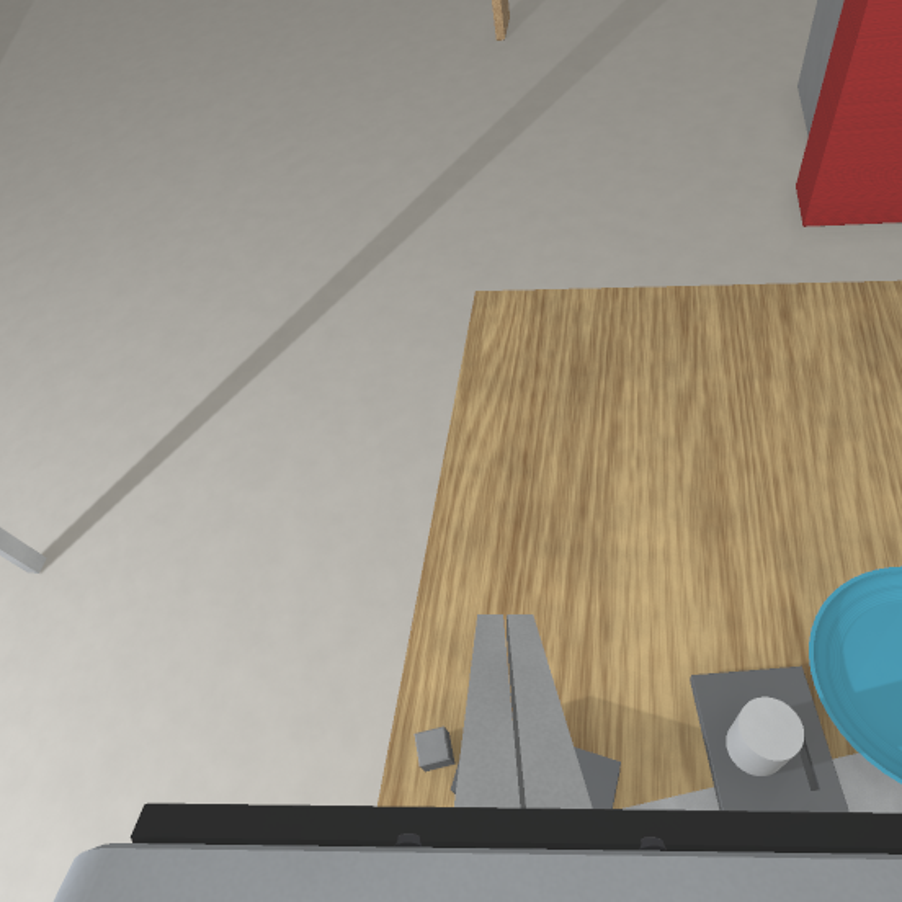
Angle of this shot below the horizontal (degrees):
55
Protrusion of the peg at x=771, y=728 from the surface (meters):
0.06
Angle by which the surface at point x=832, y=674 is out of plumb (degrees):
70
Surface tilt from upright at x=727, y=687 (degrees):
90
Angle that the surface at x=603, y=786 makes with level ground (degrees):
0
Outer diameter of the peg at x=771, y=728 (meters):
0.04
